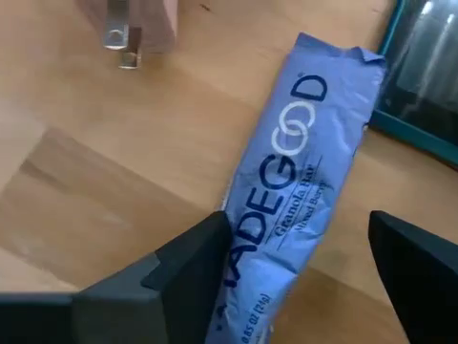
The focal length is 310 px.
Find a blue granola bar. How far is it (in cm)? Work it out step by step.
Position in the image: (290, 172)
Endpoints: (234, 176), (331, 214)
Apparent size = √((331 - 234)² + (214 - 176)²) = 104 px
Physical size ≈ 3.5 cm
Distance from the camera = focal length · physical size / apparent size = 310 · 3.5 / 104 = 10.4 cm
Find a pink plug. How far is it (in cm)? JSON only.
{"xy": [142, 23], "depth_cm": 10.3}
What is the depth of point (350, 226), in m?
0.116
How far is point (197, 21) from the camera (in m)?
0.122
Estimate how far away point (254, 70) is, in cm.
12.1
